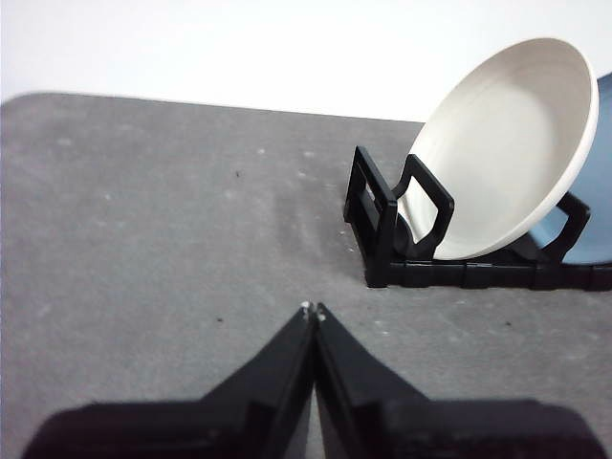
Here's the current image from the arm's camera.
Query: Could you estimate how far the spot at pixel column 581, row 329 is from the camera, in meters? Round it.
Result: 0.34 meters
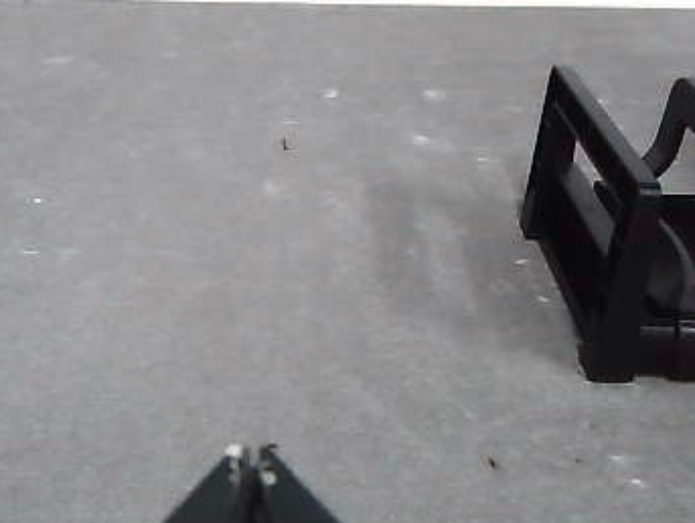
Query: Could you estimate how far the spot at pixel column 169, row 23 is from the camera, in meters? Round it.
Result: 0.69 meters
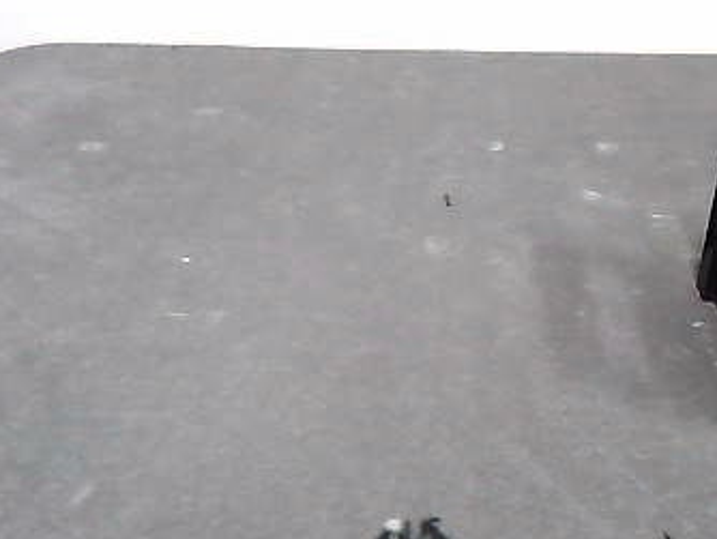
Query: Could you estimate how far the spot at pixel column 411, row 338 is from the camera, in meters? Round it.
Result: 0.39 meters
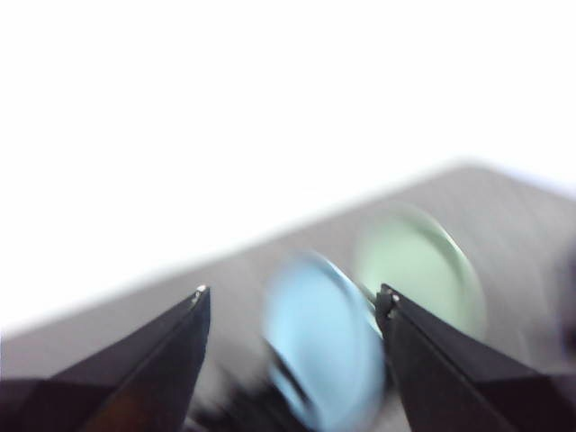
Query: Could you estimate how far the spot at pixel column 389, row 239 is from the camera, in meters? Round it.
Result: 0.61 meters
